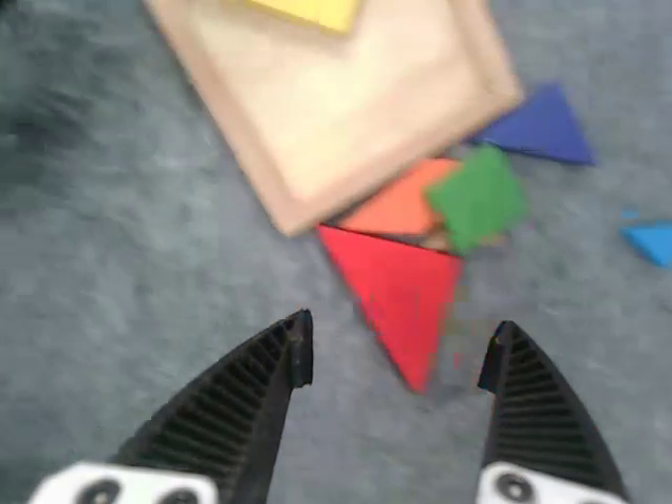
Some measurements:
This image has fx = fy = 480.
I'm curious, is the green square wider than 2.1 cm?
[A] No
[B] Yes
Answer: B
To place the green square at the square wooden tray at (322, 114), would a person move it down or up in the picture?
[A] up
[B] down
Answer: A
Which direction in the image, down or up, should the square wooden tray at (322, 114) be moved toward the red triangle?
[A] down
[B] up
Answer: A
